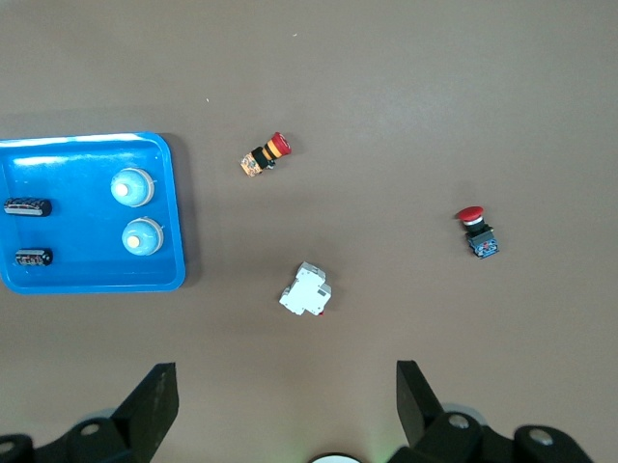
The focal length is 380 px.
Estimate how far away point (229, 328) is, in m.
0.678
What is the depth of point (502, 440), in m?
0.103
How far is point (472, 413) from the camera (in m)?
0.682
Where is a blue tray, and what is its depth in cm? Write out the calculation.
Location: (68, 171)
Edge pixels: (89, 135), (93, 292)
Span in pixels = √((93 - 89)² + (292 - 135)²) = 157 px
Real span ≈ 26.5 cm
Distance from the camera = focal length × real span / span in pixels = 380 × 26.5 / 157 = 64.1 cm
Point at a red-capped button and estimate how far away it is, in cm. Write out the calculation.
Location: (470, 212)
Edge pixels: (458, 214), (482, 214)
Span in pixels = 482 - 458 = 24 px
Real span ≈ 3.6 cm
Distance from the camera = focal length × real span / span in pixels = 380 × 3.6 / 24 = 57.0 cm
